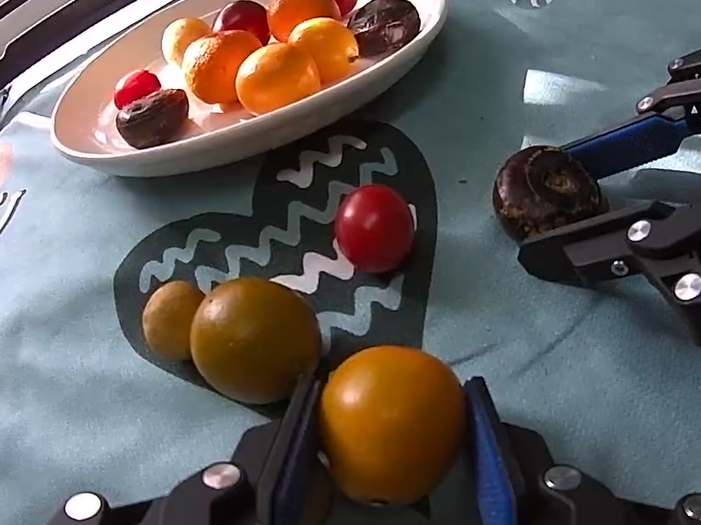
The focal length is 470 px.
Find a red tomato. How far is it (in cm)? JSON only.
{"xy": [373, 227], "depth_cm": 15.3}
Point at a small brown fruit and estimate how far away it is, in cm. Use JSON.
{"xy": [170, 319], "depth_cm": 14.3}
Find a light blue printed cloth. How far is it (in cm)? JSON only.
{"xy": [583, 89], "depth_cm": 21.0}
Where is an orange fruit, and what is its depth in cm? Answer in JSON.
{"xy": [392, 424], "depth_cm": 10.0}
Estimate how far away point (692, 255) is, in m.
0.099
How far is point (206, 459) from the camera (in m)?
0.131
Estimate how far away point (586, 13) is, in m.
0.255
